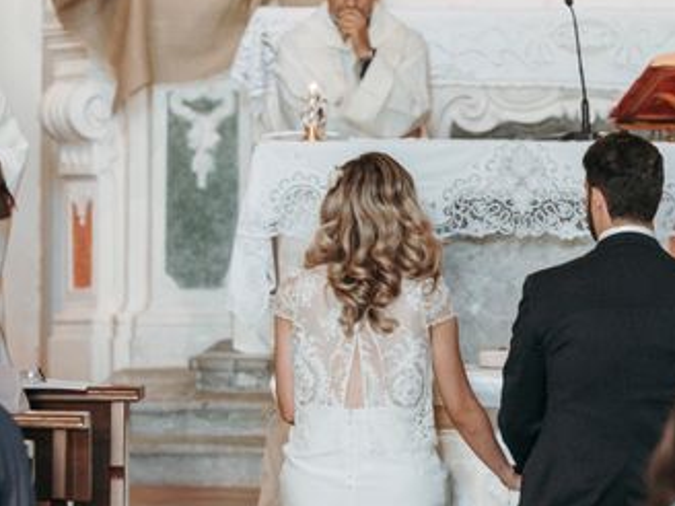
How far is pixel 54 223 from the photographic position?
15.0 meters

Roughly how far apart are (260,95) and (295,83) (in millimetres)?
534

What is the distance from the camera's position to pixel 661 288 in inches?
330

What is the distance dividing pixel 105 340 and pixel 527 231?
4.13 metres

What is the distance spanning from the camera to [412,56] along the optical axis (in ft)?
42.8

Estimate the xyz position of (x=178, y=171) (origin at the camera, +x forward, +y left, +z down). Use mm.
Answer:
(14640, 650, -331)

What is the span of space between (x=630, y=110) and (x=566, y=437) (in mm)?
3007

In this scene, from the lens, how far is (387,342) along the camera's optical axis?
8.97 m

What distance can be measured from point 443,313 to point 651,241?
72 centimetres

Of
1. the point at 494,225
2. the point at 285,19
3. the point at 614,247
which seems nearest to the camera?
the point at 614,247

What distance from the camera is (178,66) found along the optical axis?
14.4 meters

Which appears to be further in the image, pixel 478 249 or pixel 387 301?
pixel 478 249

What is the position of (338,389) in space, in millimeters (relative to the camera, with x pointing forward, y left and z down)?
(9025, -3, 343)

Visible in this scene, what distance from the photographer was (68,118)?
1450cm

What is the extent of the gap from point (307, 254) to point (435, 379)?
0.57 meters

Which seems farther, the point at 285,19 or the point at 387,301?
the point at 285,19

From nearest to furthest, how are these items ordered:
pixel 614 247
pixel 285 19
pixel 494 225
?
pixel 614 247
pixel 494 225
pixel 285 19

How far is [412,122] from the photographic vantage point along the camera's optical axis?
12914mm

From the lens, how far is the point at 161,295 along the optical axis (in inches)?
579

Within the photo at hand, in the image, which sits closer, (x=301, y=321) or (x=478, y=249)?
(x=301, y=321)

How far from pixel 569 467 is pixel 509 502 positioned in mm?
1431

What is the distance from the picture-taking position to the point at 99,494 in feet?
30.0

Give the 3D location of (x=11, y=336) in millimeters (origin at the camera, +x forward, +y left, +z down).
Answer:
(14963, 1359, 347)
